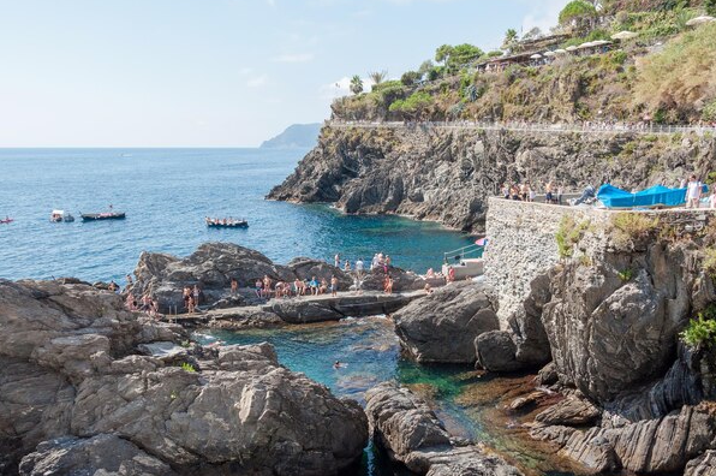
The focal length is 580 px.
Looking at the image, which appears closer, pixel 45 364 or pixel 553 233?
pixel 45 364

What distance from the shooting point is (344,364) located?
2827 centimetres

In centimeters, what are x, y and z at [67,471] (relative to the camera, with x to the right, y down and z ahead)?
(-743, 599, 1489)

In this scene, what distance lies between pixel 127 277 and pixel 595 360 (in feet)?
108

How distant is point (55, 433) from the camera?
16739mm

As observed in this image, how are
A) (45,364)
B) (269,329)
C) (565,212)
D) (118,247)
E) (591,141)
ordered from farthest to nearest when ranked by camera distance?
(118,247) > (591,141) > (269,329) > (565,212) > (45,364)

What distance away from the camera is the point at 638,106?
54170mm

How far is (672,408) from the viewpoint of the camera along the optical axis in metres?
18.1

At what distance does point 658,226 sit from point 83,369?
18.7 meters

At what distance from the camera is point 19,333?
18.1 m

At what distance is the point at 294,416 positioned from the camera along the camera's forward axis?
702 inches

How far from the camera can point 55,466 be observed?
1491cm

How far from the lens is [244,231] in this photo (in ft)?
242

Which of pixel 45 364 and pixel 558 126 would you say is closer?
pixel 45 364

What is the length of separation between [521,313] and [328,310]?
1438 cm

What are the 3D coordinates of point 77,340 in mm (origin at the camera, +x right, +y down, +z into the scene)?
(-8784, 3217, 18186)

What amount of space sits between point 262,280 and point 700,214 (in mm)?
27287

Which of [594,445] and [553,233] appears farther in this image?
[553,233]

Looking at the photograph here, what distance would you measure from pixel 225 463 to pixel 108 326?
6508 millimetres

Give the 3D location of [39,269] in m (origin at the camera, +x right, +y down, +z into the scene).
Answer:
(-29.34, 2.93, 53.39)

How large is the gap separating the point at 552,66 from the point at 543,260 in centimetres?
5772

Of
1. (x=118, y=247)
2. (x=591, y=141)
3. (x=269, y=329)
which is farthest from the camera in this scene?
(x=118, y=247)

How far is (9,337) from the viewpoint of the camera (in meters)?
18.0
